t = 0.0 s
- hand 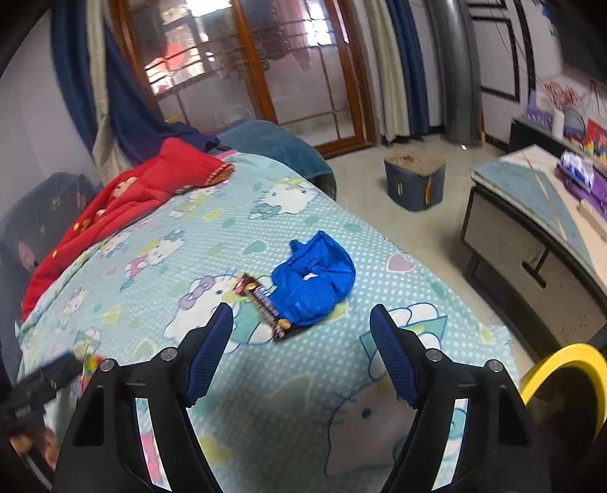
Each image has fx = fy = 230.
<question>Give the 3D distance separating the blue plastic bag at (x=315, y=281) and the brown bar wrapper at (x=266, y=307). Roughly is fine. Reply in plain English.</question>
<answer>approx 5 centimeters</answer>
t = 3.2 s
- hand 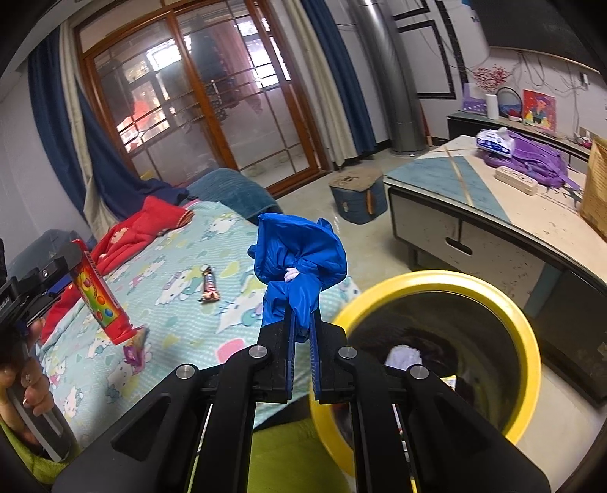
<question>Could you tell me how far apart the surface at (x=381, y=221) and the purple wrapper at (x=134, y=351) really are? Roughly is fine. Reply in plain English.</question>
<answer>130 centimeters</answer>
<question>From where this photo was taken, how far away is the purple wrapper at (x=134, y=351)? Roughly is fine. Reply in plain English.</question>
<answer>It's 24 centimeters away.</answer>
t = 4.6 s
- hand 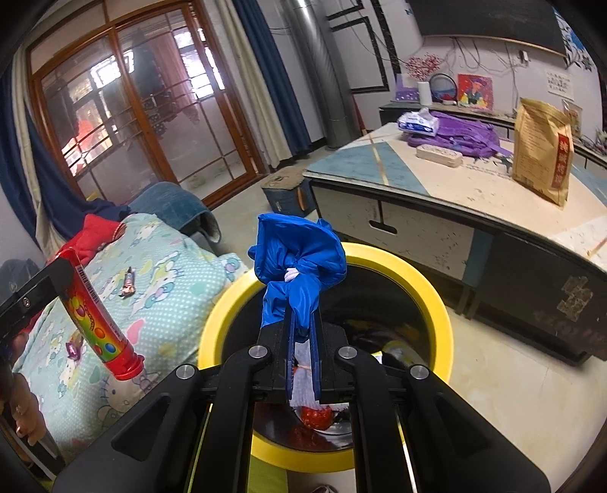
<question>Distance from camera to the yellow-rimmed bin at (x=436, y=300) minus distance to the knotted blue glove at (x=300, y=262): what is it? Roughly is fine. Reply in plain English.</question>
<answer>The yellow-rimmed bin at (x=436, y=300) is 9 centimeters farther back.</answer>
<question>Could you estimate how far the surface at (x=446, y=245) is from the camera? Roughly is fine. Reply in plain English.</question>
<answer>It's about 54 centimeters away.</answer>
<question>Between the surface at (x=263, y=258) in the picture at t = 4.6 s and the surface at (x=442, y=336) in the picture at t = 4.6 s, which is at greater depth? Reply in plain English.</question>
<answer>The surface at (x=442, y=336) in the picture at t = 4.6 s, by depth.</answer>
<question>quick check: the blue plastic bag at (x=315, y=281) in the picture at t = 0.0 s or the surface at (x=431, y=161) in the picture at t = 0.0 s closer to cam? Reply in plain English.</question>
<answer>The blue plastic bag at (x=315, y=281) in the picture at t = 0.0 s, it seems.</answer>
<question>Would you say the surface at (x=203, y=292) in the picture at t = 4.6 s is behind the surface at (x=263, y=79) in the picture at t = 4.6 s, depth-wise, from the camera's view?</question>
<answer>no</answer>
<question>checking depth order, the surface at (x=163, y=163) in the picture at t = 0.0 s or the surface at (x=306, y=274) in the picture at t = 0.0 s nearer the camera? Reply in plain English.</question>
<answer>The surface at (x=306, y=274) in the picture at t = 0.0 s sits closer.</answer>
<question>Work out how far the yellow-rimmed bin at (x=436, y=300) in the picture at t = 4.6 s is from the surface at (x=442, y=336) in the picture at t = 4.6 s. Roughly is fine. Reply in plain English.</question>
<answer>Somewhere around 4 centimeters.</answer>
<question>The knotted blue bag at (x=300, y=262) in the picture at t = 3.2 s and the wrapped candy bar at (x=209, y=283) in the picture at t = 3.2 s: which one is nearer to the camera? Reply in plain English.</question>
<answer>The knotted blue bag is in front.</answer>
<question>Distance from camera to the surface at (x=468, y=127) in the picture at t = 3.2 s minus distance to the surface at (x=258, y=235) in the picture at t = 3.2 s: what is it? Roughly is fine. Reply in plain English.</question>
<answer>105 centimeters, approximately.</answer>
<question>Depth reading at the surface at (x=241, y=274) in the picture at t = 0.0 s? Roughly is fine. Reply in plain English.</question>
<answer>Close to 23 centimeters.</answer>
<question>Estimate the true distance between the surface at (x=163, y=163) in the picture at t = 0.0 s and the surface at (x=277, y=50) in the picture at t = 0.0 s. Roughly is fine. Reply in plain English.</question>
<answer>Close to 153 centimeters.</answer>
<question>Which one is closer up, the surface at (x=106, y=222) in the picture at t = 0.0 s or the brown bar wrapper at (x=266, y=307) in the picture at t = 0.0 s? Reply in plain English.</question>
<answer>The brown bar wrapper at (x=266, y=307) in the picture at t = 0.0 s sits closer.</answer>
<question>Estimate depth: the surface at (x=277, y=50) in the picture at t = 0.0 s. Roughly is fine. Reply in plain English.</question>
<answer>Roughly 125 centimeters.</answer>
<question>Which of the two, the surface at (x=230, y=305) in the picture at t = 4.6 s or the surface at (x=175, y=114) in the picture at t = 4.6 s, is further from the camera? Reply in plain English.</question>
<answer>The farther one is the surface at (x=175, y=114) in the picture at t = 4.6 s.</answer>
